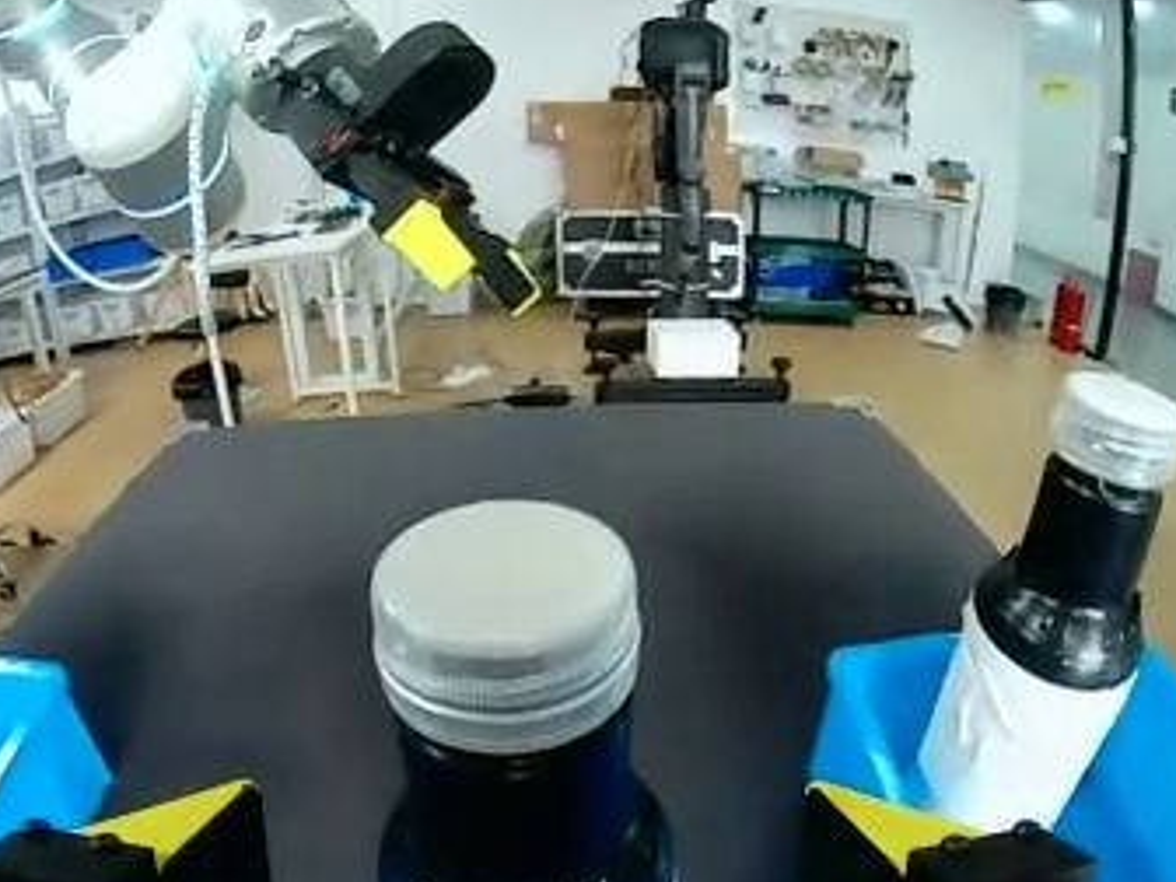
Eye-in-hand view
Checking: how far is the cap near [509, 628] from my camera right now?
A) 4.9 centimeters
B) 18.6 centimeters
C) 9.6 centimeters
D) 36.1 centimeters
C)
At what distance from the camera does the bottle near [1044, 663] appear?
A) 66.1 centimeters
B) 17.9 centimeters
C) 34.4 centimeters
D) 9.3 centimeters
B)
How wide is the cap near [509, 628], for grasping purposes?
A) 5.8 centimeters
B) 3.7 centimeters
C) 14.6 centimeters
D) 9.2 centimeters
B)
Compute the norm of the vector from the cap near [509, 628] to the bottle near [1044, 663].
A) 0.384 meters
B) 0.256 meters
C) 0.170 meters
C)
